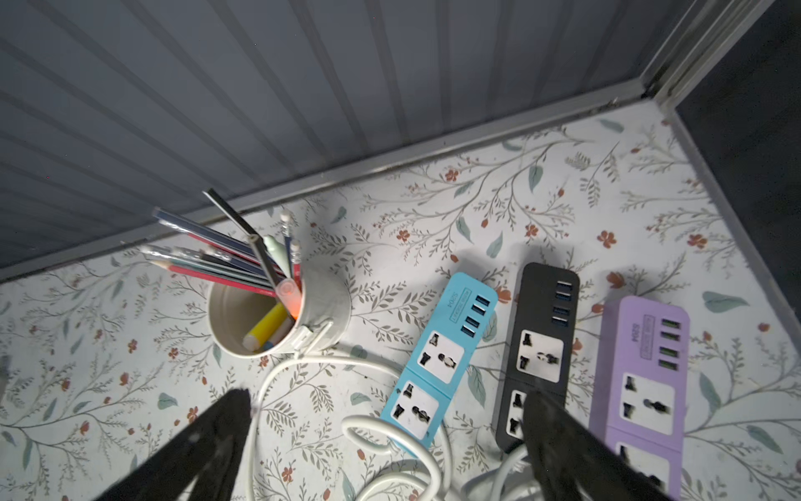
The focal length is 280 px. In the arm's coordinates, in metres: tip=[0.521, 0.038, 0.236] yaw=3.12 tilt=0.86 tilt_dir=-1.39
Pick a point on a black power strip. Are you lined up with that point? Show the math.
Black power strip: at (539, 347)
Where the gripper would land, going straight down: (434, 380)
Offset right in the picture ≈ 0.094 m
Offset up in the picture ≈ 0.026 m
Picture right, in the arm's axes = (cos(yaw), sin(yaw)) = (cos(3.12), sin(3.12)) = (-1.000, 0.022)
Picture up, in the arm's axes = (-sin(yaw), cos(yaw)) = (-0.022, -1.000)
Move = offset right * picture right + offset up * picture up = 0.094 * (-1.000, 0.022) + 0.026 * (-0.022, -1.000) = (-0.095, -0.024) m
New position = tip + move = (0.521, 0.038) + (-0.095, -0.024) = (0.426, 0.014) m
Length of the move = sqrt((-0.095)^2 + (-0.024)^2) = 0.098 m
Lined up (within 0.02 m)? 0.098 >= 0.02, so no
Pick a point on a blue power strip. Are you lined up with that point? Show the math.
Blue power strip: at (438, 364)
Where the gripper would land, going straight down: (434, 380)
Offset right in the picture ≈ 0.005 m
Offset up in the picture ≈ 0.012 m
Picture right, in the arm's axes = (cos(yaw), sin(yaw)) = (cos(3.12), sin(3.12)) = (-1.000, 0.022)
Picture up, in the arm's axes = (-sin(yaw), cos(yaw)) = (-0.022, -1.000)
Move = offset right * picture right + offset up * picture up = 0.005 * (-1.000, 0.022) + 0.012 * (-0.022, -1.000) = (-0.005, -0.012) m
New position = tip + move = (0.521, 0.038) + (-0.005, -0.012) = (0.516, 0.026) m
Length of the move = sqrt((-0.005)^2 + (-0.012)^2) = 0.013 m
Lined up (within 0.02 m)? 0.013 < 0.02, so yes
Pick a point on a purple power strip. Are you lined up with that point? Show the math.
Purple power strip: at (646, 378)
Where the gripper would land, going straight down: (434, 380)
Offset right in the picture ≈ 0.169 m
Offset up in the picture ≈ 0.004 m
Picture right, in the arm's axes = (cos(yaw), sin(yaw)) = (cos(3.12), sin(3.12)) = (-1.000, 0.022)
Picture up, in the arm's axes = (-sin(yaw), cos(yaw)) = (-0.022, -1.000)
Move = offset right * picture right + offset up * picture up = 0.169 * (-1.000, 0.022) + 0.004 * (-0.022, -1.000) = (-0.169, 0.000) m
New position = tip + move = (0.521, 0.038) + (-0.169, 0.000) = (0.352, 0.038) m
Length of the move = sqrt((-0.169)^2 + 0.000^2) = 0.169 m
Lined up (within 0.02 m)? 0.169 >= 0.02, so no
